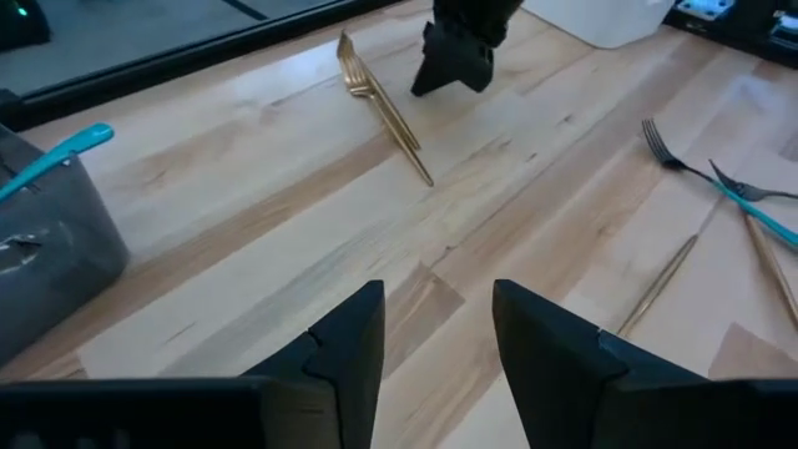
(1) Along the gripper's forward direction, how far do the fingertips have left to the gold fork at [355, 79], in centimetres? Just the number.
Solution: 35.6
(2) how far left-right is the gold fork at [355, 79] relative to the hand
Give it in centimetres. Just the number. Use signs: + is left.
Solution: 6.1
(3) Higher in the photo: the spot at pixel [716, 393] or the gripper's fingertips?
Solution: the gripper's fingertips
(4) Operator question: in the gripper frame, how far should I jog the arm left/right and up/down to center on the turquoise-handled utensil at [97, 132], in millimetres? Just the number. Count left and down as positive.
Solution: (183, -29)
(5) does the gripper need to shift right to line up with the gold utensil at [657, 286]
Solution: yes
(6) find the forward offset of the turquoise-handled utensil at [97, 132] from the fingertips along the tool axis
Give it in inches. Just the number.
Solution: 5.2
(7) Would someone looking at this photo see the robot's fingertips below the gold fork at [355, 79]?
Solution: yes
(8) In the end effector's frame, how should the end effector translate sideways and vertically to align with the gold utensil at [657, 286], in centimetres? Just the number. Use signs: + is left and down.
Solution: (-16.7, 7.8)
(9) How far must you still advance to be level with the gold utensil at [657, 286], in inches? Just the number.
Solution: 6.0
